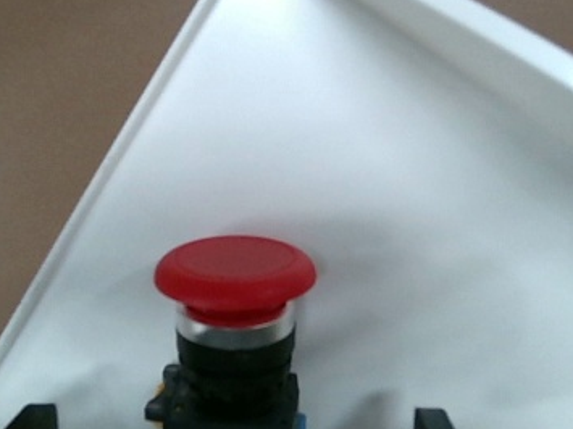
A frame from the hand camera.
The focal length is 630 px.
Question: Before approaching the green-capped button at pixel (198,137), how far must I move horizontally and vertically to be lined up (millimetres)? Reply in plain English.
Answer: No green-capped button in view, so I can't say.

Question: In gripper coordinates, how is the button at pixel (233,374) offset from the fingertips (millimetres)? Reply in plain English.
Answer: 1 mm left, 19 mm up and 13 mm back to reach the button at pixel (233,374).

